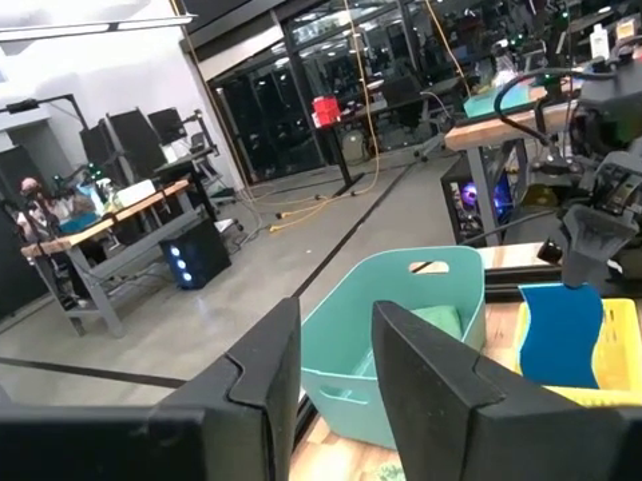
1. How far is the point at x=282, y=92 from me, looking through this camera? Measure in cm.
526.8 centimetres
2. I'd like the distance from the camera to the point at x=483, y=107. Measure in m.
1.963 metres
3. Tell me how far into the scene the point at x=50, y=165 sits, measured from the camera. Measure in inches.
148.8 inches
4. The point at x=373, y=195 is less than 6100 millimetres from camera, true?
yes
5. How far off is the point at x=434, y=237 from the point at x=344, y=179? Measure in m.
2.366 metres
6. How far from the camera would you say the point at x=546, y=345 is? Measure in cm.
44.3 centimetres
